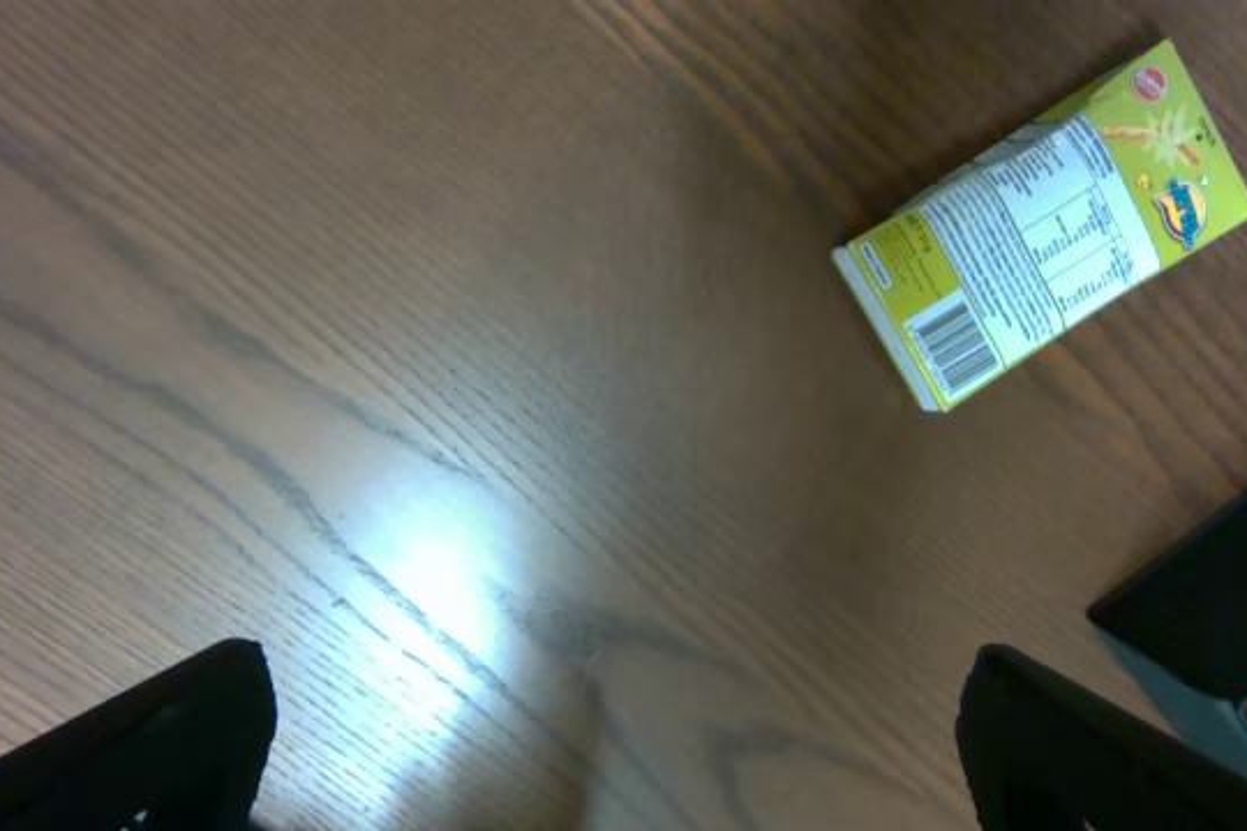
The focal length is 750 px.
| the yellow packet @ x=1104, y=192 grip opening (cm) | 7 |
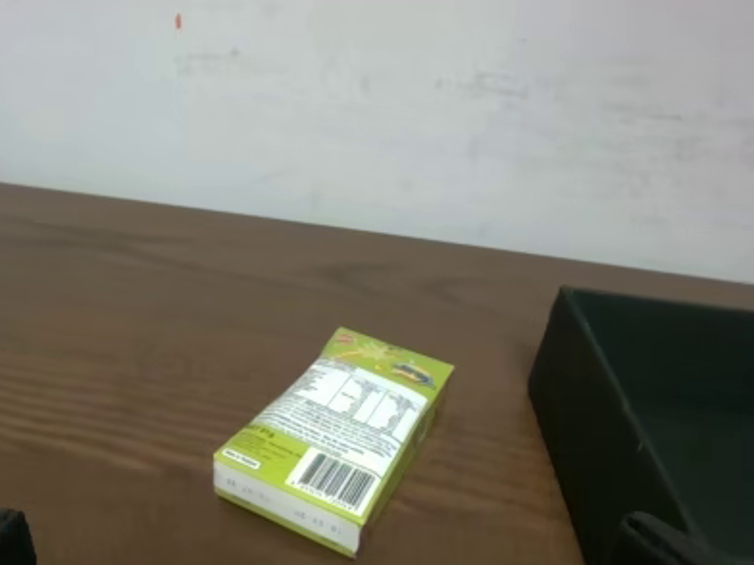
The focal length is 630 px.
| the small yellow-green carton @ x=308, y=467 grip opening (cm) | 7 |
